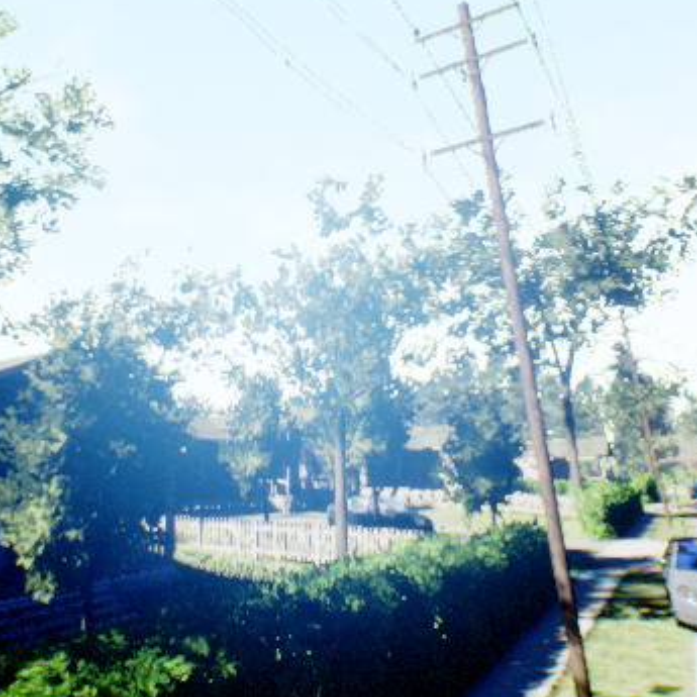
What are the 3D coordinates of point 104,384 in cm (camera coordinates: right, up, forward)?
(-459, -65, 1191)

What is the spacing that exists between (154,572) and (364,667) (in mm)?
12054

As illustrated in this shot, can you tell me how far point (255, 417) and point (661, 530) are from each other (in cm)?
2305

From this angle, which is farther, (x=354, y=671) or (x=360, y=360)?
(x=360, y=360)

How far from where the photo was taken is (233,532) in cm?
2698

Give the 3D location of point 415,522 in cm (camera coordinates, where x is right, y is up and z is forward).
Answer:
(274, -744, 3136)

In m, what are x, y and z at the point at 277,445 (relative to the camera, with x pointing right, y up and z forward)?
(-3.26, -4.04, 29.38)

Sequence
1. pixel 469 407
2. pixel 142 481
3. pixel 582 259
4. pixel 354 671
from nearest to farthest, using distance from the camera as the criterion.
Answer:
pixel 354 671
pixel 142 481
pixel 469 407
pixel 582 259

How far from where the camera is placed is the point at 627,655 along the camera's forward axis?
45.2ft

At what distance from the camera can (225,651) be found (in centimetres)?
662

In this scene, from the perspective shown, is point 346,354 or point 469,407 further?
point 469,407

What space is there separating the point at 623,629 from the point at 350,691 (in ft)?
30.8

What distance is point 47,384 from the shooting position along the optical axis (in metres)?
11.5

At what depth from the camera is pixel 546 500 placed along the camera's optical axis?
34.7ft

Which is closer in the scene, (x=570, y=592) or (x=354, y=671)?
(x=354, y=671)

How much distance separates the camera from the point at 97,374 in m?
11.3

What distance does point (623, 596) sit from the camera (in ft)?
64.2

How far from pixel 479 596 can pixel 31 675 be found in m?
10.4

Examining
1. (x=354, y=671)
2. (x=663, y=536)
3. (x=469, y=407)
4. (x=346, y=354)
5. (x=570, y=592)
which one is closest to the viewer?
(x=354, y=671)

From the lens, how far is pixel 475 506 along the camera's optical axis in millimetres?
24830

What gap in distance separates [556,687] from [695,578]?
5.62 m

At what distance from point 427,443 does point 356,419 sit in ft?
143

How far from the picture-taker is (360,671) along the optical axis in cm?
896
